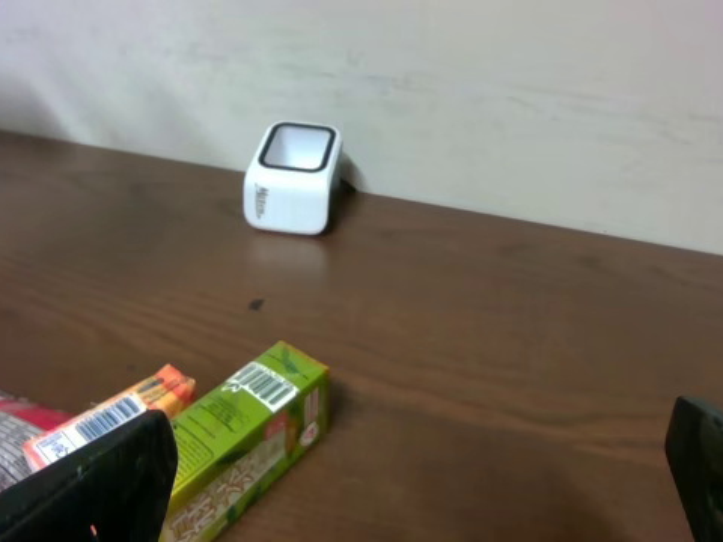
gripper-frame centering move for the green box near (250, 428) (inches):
left 3; down 3
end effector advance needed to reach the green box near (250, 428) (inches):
4
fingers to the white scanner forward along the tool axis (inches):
16
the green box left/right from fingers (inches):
left 3
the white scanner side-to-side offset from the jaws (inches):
left 5
